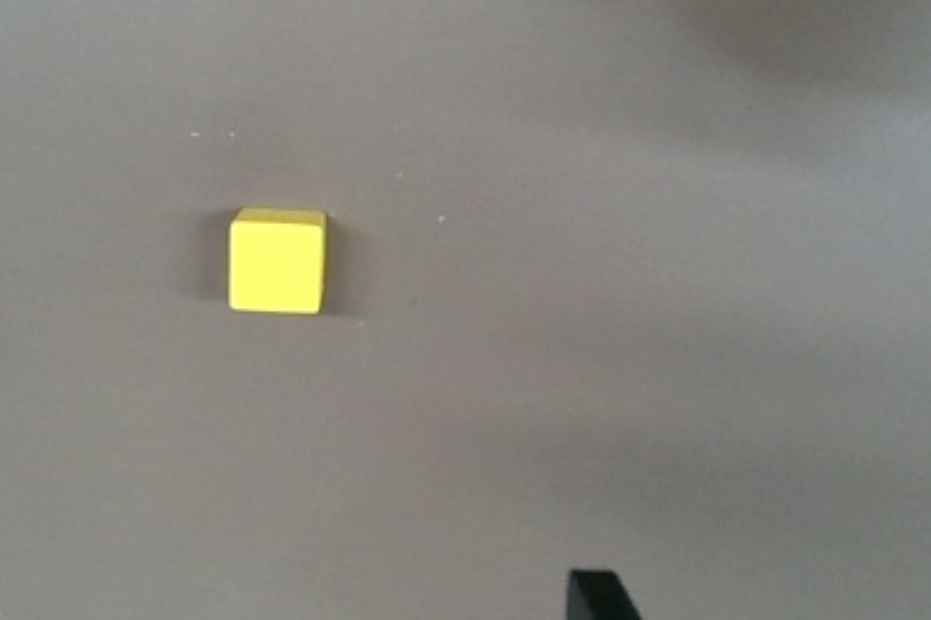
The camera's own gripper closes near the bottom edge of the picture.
I need to point straight at the yellow block at <279, 247>. How much left/right, how much up/down?
left 2.6cm, then up 1.4cm

if the hand moves 20cm straight ahead, does it still fall short of the yellow block at <279, 247>
yes

